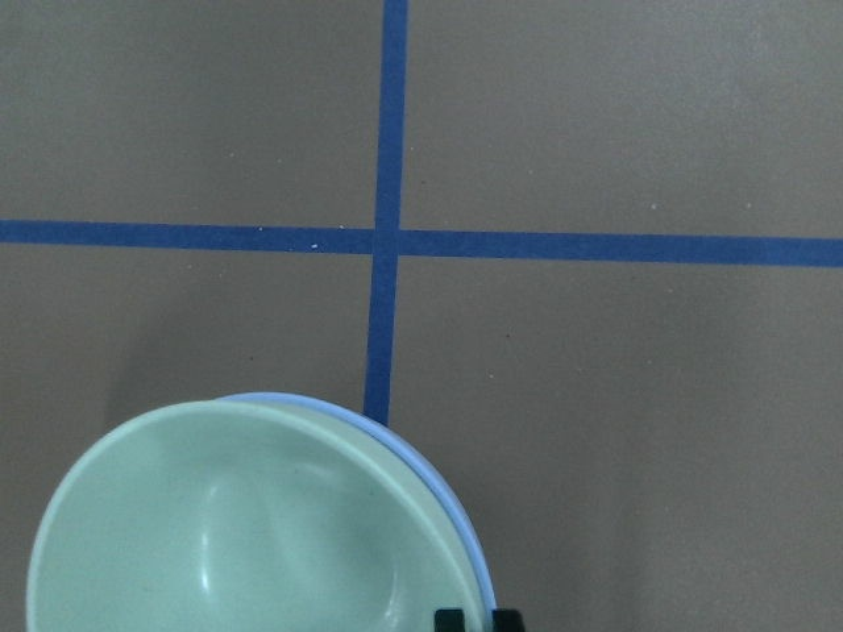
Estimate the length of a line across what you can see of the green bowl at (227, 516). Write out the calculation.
True size ≈ 12.3 cm
Edge pixels: (44, 516), (452, 516)
Apparent size = 452 − 44 = 408 px
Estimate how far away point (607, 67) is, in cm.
22.9
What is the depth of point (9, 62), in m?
0.271
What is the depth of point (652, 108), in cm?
22.6
